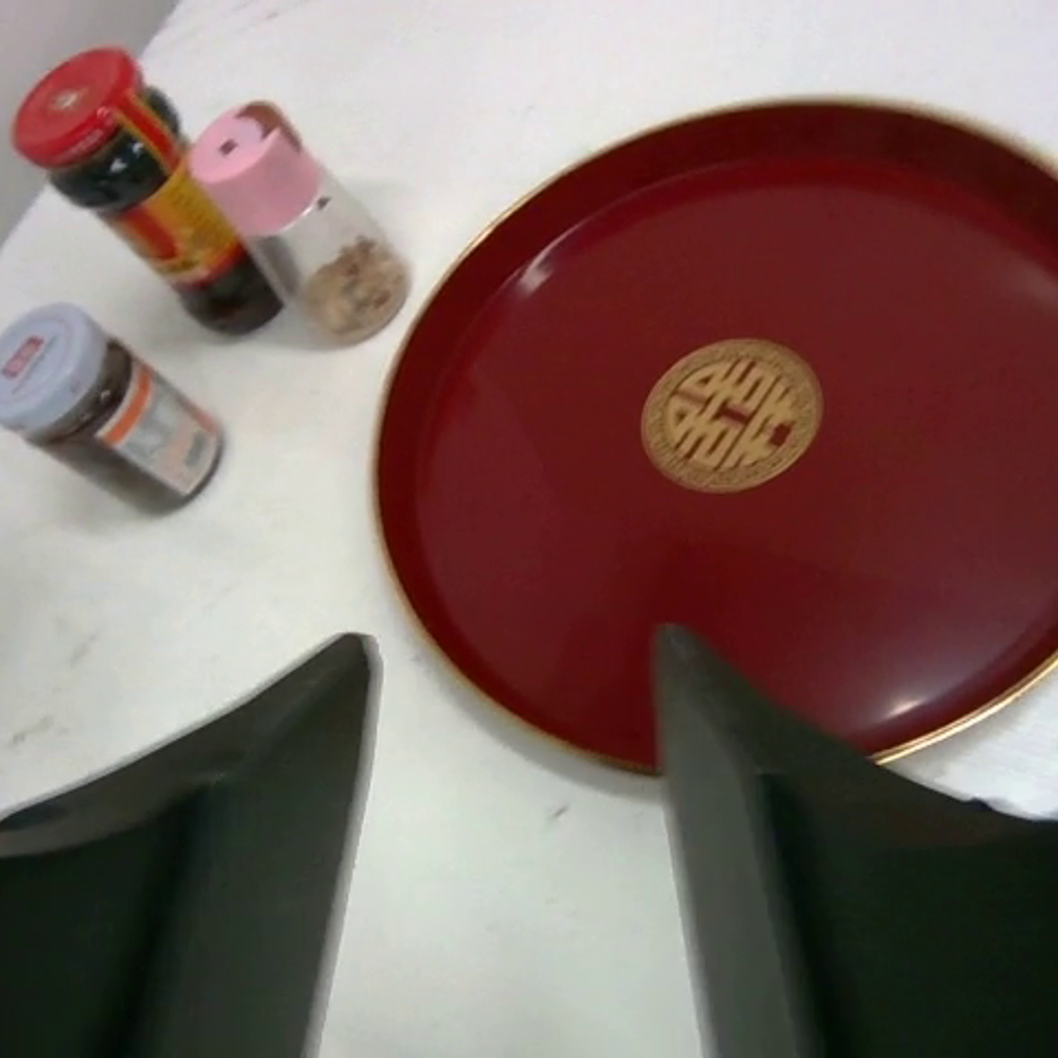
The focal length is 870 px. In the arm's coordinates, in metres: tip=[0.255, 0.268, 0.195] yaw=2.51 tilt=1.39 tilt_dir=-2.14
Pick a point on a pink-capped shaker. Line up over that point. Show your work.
Pink-capped shaker: at (320, 247)
Spot straight below the gripper: (702, 826)
Gap right in the picture ≈ -0.140 m
Gap up in the picture ≈ 0.257 m
Picture right, in the arm's axes = (cos(yaw), sin(yaw)) = (cos(2.51), sin(2.51)) = (-0.807, 0.590)
Picture up, in the arm's axes = (-sin(yaw), cos(yaw)) = (-0.590, -0.807)
Move = gap right × picture right + gap up × picture up = -0.140 × (-0.807, 0.590) + 0.257 × (-0.590, -0.807) = (-0.039, -0.290) m
Target = tip + move = (0.255, 0.268) + (-0.039, -0.290) = (0.216, -0.022) m
Length of the move = √((-0.039)² + (-0.290)²) = 0.293 m
Already lined up (within 0.02 m)? 0.293 ≥ 0.02, so no
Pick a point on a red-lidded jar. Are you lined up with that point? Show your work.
Red-lidded jar: at (93, 126)
Spot straight below the gripper: (702, 826)
Gap right in the picture ≈ -0.205 m
Gap up in the picture ≈ 0.276 m
Picture right, in the arm's axes = (cos(yaw), sin(yaw)) = (cos(2.51), sin(2.51)) = (-0.807, 0.590)
Picture up, in the arm's axes = (-sin(yaw), cos(yaw)) = (-0.590, -0.807)
Move = gap right × picture right + gap up × picture up = -0.205 × (-0.807, 0.590) + 0.276 × (-0.590, -0.807) = (0.003, -0.344) m
Target = tip + move = (0.255, 0.268) + (0.003, -0.344) = (0.258, -0.076) m
Length of the move = √(0.003² + (-0.344)²) = 0.344 m
Lined up (within 0.02 m)? 0.344 ≥ 0.02, so no
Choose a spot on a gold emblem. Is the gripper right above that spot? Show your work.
Gold emblem: at (730, 417)
Spot straight below the gripper: (702, 826)
Gap right in the picture ≈ 0.029 m
Gap up in the picture ≈ 0.157 m
Picture right, in the arm's axes = (cos(yaw), sin(yaw)) = (cos(2.51), sin(2.51)) = (-0.807, 0.590)
Picture up, in the arm's axes = (-sin(yaw), cos(yaw)) = (-0.590, -0.807)
Move = gap right × picture right + gap up × picture up = 0.029 × (-0.807, 0.590) + 0.157 × (-0.590, -0.807) = (-0.116, -0.110) m
Target = tip + move = (0.255, 0.268) + (-0.116, -0.110) = (0.139, 0.158) m
Length of the move = √((-0.116)² + (-0.110)²) = 0.160 m
Lined up (within 0.02 m)? 0.160 ≥ 0.02, so no
